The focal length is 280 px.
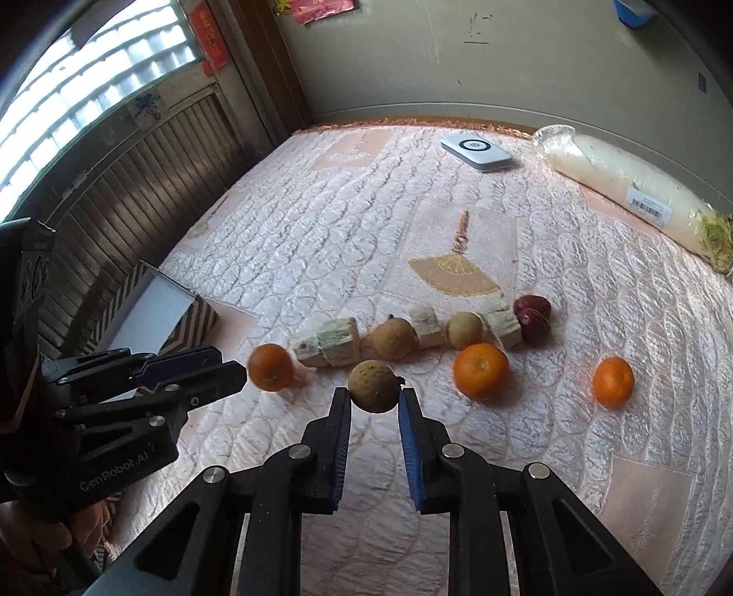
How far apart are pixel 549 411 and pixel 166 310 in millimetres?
397

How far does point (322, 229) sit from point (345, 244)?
0.131 ft

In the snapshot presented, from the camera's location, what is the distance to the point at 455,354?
7.17 inches

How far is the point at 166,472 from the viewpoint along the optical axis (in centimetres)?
17.7

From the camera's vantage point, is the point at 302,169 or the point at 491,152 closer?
the point at 491,152

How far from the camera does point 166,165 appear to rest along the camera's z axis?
391mm

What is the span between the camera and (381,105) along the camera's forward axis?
55.1cm

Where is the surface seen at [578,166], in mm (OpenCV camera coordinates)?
(240, -181, 217)

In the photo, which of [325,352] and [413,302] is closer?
[325,352]

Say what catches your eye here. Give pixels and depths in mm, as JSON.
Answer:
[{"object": "brown fruit", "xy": [374, 386], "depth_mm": 121}]

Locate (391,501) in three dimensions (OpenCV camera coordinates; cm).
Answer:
(1.3, 10.3, 14.2)

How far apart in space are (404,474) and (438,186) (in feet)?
0.930

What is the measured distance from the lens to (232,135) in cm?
50.0

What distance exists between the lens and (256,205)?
35.5 cm

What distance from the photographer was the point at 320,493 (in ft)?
0.204

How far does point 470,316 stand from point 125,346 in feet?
1.344

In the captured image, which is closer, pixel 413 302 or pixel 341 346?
pixel 341 346

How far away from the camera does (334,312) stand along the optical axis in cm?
22.3
